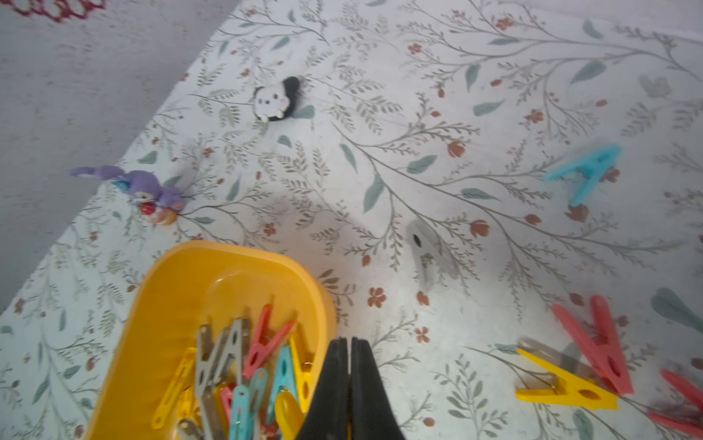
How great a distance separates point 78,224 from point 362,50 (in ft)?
1.416

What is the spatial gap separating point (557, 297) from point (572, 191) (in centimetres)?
8.3

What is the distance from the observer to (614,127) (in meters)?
0.210

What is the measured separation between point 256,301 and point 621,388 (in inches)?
10.94

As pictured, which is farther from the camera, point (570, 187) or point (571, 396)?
point (570, 187)

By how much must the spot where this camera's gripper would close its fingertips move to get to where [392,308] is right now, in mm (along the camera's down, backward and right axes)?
(23, -117, 38)

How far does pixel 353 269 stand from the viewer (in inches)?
9.04

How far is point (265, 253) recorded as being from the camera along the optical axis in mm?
181

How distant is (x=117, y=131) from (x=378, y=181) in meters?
0.435

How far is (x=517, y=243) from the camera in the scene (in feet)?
0.667

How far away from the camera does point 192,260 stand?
0.216m

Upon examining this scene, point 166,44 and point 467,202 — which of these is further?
point 166,44

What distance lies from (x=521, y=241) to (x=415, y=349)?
0.120 meters

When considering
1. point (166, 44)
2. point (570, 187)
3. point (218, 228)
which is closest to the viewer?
point (570, 187)

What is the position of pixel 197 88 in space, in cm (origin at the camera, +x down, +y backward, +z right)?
(-16.9, -34.9, -21.4)

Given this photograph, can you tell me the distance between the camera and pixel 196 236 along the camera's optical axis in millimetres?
281

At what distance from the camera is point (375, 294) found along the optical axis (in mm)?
219

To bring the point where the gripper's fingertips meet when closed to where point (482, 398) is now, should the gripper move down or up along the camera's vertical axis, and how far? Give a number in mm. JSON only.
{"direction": "down", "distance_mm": 75}

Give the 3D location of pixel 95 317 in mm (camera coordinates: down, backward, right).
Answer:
(109, -284, -292)

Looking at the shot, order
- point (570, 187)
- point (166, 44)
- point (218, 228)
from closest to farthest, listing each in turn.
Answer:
point (570, 187) < point (218, 228) < point (166, 44)

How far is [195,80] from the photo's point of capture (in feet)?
1.165

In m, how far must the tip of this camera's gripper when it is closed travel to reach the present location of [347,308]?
0.129

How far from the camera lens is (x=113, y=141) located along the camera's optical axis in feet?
1.291

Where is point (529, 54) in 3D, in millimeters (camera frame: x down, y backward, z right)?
(-151, -246, 182)

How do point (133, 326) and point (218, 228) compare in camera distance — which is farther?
point (218, 228)

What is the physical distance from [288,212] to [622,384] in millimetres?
281

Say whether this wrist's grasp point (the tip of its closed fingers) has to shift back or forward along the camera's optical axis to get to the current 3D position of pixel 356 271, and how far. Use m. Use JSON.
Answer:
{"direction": "forward", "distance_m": 0.133}
